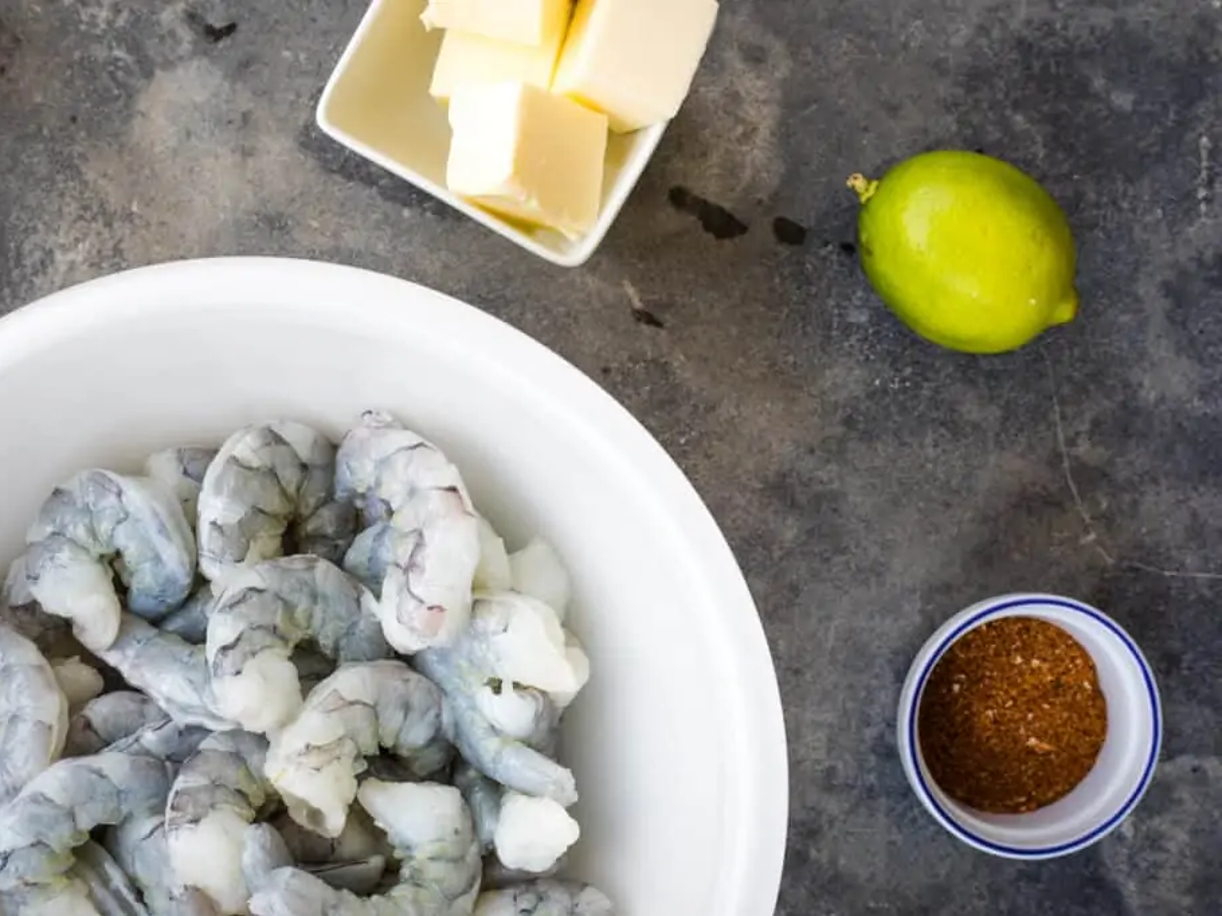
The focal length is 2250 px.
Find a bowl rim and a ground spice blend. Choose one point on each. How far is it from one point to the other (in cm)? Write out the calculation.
Bowl rim: pixel (944, 645), depth ≈ 59.1 cm
Ground spice blend: pixel (1011, 717), depth ≈ 60.4 cm
Gap in the image plane ≈ 2.9 cm
Depth gap = 60.4 − 59.1 = 1.3 cm
Total distance = √(gap in the image plane² + depth gap²) = √(2.9² + 1.3²) = 3.2 cm
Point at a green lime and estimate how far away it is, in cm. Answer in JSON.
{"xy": [968, 249], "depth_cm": 57.3}
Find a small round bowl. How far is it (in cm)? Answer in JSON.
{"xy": [1112, 759], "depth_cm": 60.3}
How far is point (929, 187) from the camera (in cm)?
57.8
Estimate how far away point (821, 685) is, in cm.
61.7
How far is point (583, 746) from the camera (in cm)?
56.0
